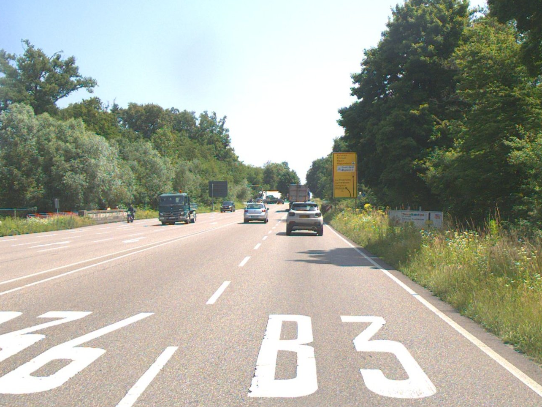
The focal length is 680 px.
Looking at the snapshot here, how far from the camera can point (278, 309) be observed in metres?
9.94

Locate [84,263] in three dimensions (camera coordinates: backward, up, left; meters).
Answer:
(-17.57, -1.43, 4.70)

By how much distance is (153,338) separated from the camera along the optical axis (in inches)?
307

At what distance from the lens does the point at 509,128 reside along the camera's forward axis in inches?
1397

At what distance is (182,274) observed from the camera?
14.1 m

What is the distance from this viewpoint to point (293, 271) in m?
15.0

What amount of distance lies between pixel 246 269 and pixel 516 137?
22.0 m

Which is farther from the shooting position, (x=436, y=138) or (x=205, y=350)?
(x=436, y=138)

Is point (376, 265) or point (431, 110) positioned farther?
point (431, 110)

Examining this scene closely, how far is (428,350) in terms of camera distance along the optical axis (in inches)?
285

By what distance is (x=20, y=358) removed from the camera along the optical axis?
6845mm

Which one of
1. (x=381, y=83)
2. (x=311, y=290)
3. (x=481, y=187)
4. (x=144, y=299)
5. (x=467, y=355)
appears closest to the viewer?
(x=467, y=355)

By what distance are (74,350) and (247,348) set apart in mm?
1772

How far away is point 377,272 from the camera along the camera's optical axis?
1492 centimetres

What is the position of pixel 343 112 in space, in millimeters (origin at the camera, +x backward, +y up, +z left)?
(-57191, 7334, -6096)

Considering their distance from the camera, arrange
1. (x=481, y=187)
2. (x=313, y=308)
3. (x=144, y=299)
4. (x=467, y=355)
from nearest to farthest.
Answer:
1. (x=467, y=355)
2. (x=313, y=308)
3. (x=144, y=299)
4. (x=481, y=187)

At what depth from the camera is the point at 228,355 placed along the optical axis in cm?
689

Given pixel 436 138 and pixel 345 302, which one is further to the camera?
pixel 436 138

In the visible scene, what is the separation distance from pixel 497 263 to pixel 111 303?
246 inches

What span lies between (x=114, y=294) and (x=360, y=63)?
51497mm

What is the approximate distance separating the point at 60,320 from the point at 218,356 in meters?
2.85

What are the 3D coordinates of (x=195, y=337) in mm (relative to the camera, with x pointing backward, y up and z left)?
(-7857, -1451, 857)

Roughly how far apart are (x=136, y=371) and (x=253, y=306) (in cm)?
388
